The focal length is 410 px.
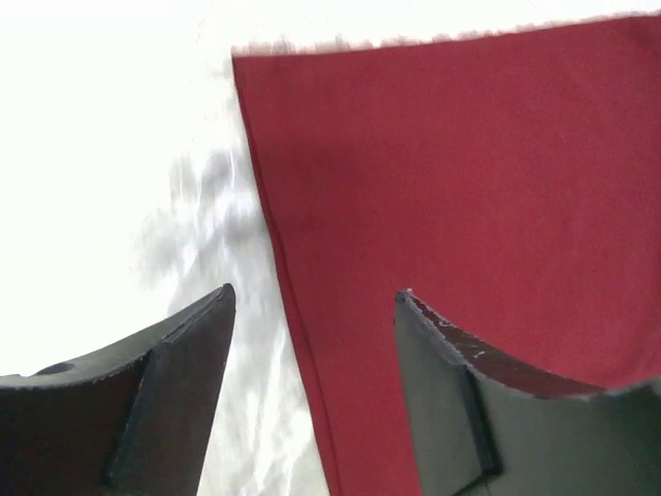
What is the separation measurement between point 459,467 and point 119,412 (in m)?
0.062

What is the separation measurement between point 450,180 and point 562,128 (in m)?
0.116

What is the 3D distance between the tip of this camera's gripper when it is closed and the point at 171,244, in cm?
11.5

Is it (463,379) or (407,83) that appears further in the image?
(407,83)

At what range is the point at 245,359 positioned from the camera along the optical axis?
254 mm

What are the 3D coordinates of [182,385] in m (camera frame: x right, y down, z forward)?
(-0.036, 0.033, 0.098)

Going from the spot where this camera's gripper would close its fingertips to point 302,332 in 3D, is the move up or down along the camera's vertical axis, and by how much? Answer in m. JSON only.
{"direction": "down", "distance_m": 0.036}

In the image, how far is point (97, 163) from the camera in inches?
8.11

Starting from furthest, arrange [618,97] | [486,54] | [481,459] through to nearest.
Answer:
[618,97]
[486,54]
[481,459]

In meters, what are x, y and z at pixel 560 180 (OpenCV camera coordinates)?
(0.190, -0.058, 0.329)

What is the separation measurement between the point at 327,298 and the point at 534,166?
0.643 ft

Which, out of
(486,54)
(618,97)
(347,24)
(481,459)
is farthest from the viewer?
(618,97)

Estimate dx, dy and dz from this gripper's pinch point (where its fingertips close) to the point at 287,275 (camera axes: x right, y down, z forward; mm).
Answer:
(-20, -2, 105)

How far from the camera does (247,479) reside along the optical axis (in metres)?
0.269

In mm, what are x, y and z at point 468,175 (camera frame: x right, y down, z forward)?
(102, -55, 295)

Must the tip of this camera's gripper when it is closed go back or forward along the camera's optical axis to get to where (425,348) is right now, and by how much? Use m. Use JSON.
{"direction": "back", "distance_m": 0.049}

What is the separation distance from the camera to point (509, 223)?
317mm

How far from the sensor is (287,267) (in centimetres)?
25.3

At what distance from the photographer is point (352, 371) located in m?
0.283

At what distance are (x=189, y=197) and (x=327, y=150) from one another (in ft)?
0.288

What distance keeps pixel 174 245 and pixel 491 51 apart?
253 mm

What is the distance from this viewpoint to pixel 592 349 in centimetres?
38.2

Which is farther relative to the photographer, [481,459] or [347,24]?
[347,24]

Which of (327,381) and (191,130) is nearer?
(191,130)

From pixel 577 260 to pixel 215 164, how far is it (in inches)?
12.37

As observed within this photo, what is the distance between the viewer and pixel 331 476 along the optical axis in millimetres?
294

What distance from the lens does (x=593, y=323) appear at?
1.235ft
